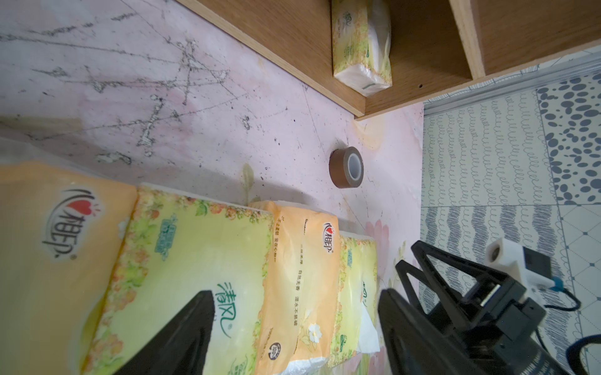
Would you agree or disagree with calling it a mistake to say the yellow-green tissue pack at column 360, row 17 is left of the gripper from the camera's view?
agree
To grab the yellow-green tissue pack, should the gripper head left or right in the camera's view?
right
Suppose the picture is rotated 360 degrees. Which side of the gripper would the tape roll then be on, right or left?
right
